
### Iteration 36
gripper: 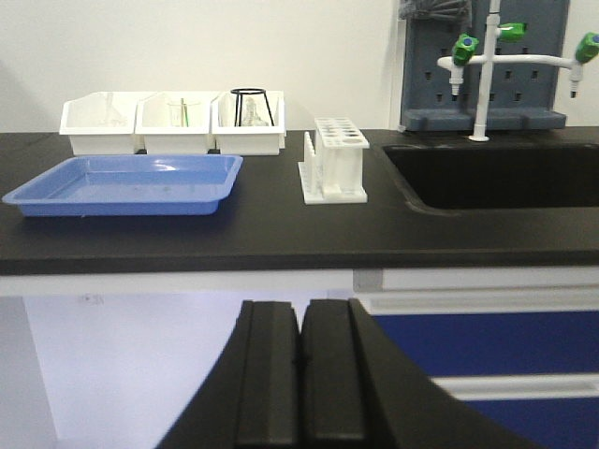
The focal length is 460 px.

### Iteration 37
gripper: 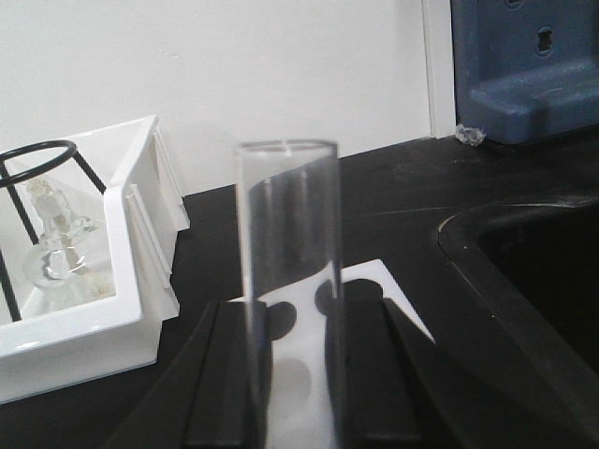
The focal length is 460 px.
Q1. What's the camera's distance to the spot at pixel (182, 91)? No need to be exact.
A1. 49cm

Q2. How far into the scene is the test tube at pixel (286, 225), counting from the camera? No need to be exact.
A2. 9cm

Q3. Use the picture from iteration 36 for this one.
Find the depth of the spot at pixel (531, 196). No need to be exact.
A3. 110cm

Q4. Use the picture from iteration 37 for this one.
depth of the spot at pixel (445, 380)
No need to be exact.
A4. 7cm

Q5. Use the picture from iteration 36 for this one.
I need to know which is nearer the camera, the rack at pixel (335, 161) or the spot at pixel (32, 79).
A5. the rack at pixel (335, 161)

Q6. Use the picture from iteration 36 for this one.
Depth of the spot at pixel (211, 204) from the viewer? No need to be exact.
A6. 68cm

